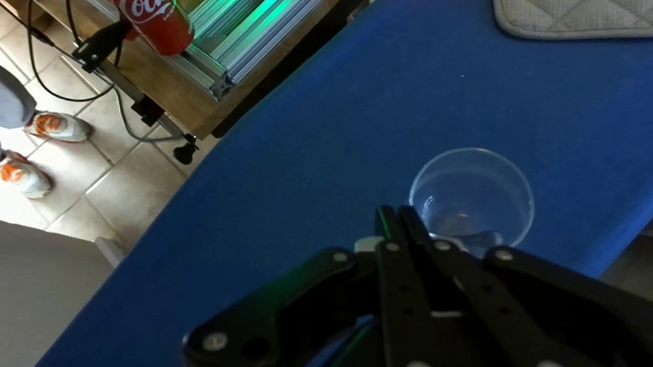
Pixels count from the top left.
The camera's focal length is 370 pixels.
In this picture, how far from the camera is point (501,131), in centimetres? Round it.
Estimated at 36 cm.
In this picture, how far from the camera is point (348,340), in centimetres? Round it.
Estimated at 9 cm.
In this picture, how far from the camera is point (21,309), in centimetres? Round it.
Estimated at 78 cm.
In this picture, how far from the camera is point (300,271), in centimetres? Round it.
Estimated at 11 cm.
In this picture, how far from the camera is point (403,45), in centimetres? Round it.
Estimated at 41 cm.
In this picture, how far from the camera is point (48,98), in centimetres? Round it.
Estimated at 159 cm.
